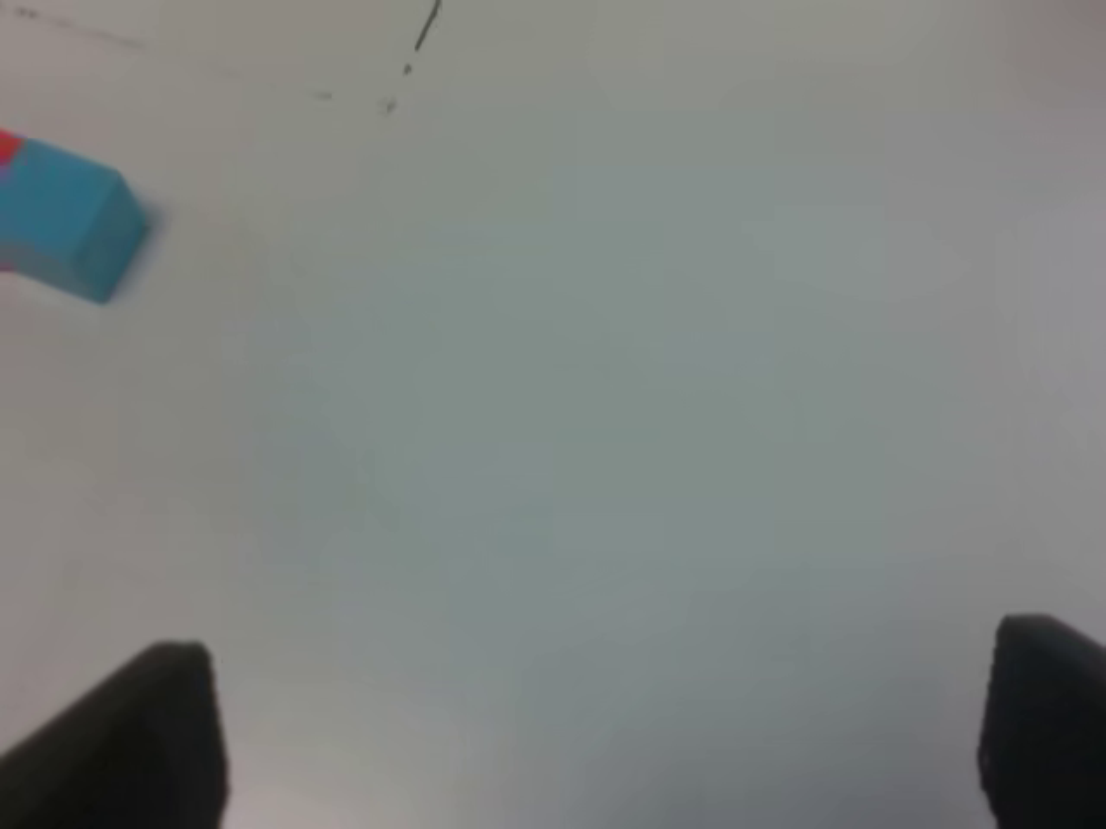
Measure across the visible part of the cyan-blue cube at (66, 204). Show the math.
Physical size: about 5.1 cm
Endpoints: (40, 280), (83, 158)
Apparent size = sqrt((83 - 40)^2 + (280 - 158)^2) = 129 px
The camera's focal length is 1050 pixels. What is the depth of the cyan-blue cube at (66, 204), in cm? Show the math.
Depth = focal length * physical size / apparent size = 1050 * 5.1 / 129 = 41.5 cm
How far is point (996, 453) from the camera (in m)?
0.432
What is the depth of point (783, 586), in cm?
40.3
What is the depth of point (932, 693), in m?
0.392
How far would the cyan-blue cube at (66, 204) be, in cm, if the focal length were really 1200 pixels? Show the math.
Depth = focal length * physical size / apparent size = 1200 * 5.1 / 129 = 47.4 cm
